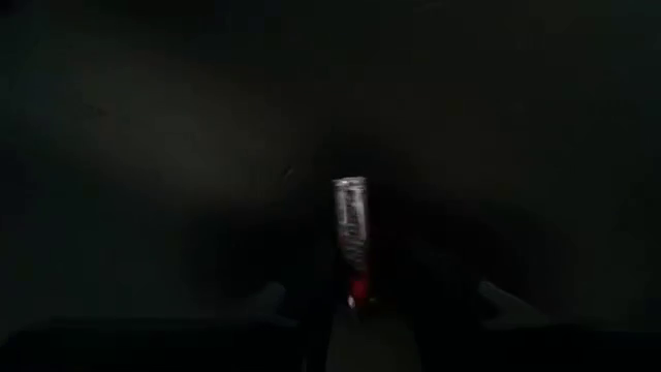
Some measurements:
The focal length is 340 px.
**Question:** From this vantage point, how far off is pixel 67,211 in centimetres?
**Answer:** 10.8cm.

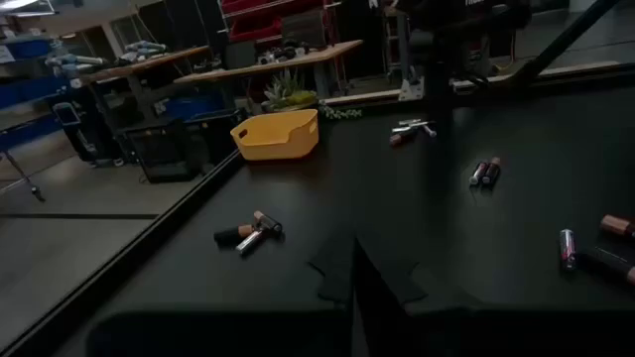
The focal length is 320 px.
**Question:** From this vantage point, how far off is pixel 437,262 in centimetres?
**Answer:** 28.9cm.

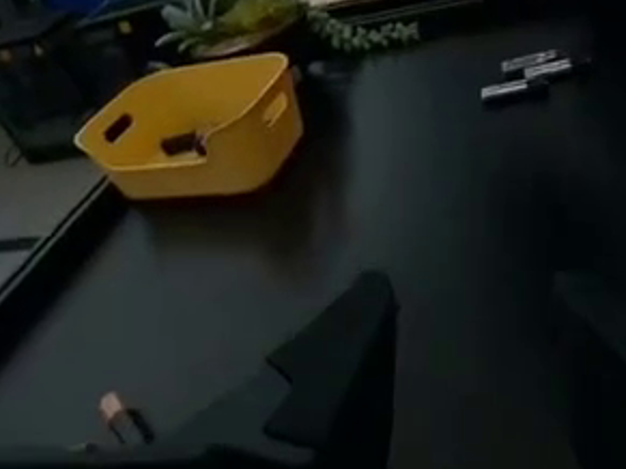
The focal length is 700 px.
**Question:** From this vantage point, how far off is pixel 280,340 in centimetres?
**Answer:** 36.3cm.

